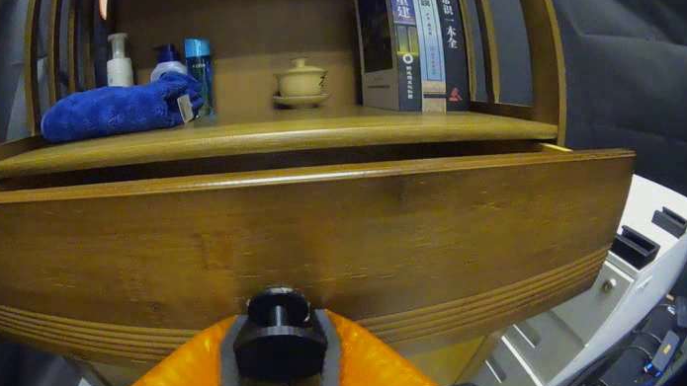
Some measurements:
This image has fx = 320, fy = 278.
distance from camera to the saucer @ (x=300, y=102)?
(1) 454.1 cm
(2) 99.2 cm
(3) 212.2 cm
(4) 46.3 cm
4
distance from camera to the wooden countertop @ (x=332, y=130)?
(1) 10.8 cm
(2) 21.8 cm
2
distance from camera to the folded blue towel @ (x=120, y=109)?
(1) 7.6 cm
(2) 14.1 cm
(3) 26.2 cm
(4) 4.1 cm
3
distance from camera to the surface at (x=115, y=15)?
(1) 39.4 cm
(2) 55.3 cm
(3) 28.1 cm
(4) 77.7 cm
1
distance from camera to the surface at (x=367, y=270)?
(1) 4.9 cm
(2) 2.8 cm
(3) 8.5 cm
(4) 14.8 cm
4
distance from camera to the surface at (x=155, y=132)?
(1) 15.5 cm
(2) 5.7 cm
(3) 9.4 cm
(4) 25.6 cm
4
